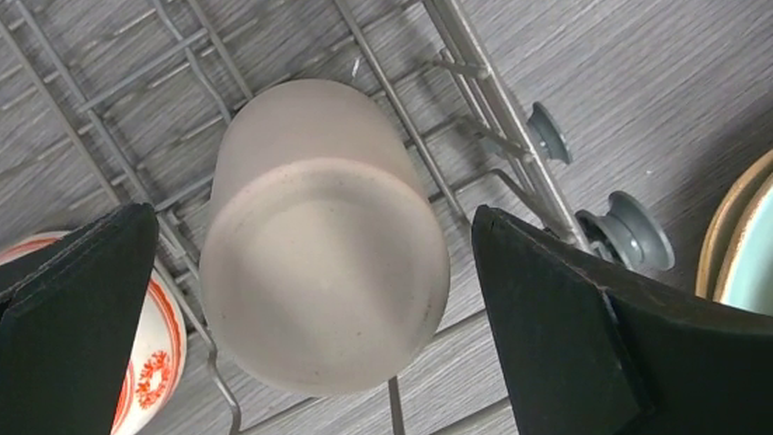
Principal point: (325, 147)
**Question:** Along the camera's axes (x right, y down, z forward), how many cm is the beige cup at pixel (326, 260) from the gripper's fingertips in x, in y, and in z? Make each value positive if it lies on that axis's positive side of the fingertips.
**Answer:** (0.4, 0.8, -2.1)

